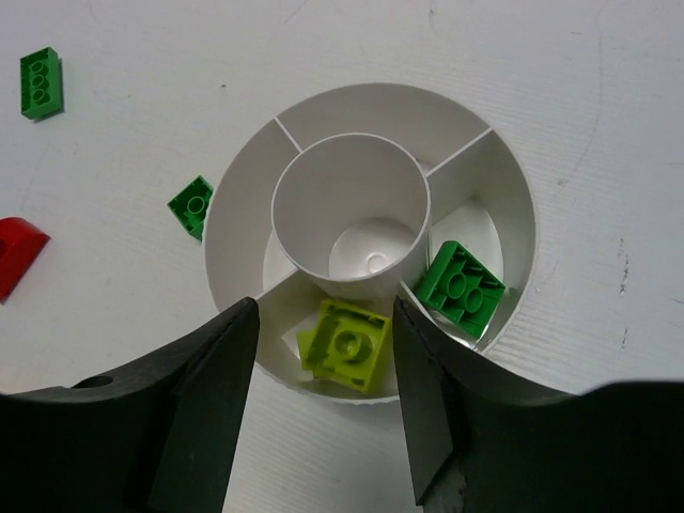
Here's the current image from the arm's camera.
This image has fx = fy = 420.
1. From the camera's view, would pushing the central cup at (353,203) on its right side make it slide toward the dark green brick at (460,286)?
no
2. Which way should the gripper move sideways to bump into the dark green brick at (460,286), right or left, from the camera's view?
right
